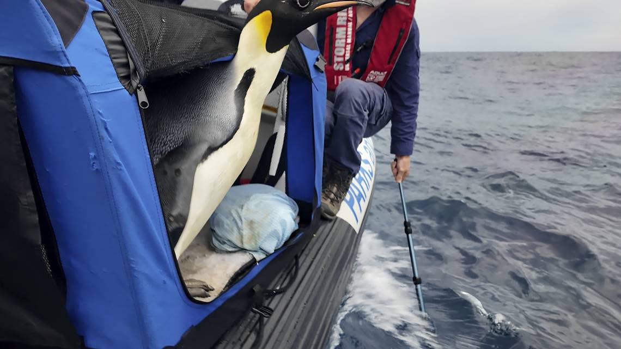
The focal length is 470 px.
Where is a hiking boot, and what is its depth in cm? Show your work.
Location: (334, 190)
Endpoints: (327, 219), (341, 167)
Apparent span = sqrt((341 - 327)**2 + (219 - 167)**2) = 54 px
Real span ~ 23.0 cm
Depth = focal length * real span / apparent span = 470 * 23.0 / 54 = 200.2 cm
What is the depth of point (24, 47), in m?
0.88
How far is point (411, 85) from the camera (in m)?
2.18
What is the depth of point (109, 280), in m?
1.00
